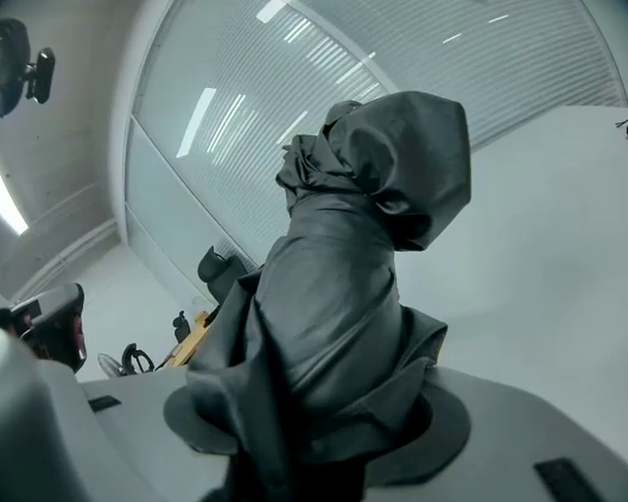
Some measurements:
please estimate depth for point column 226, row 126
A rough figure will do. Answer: Looks like 0.68 m.
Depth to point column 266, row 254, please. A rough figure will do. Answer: 1.01 m.
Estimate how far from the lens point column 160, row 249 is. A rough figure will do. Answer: Close to 1.51 m.
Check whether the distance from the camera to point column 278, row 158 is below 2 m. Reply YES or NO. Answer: YES
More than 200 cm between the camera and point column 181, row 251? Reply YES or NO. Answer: NO
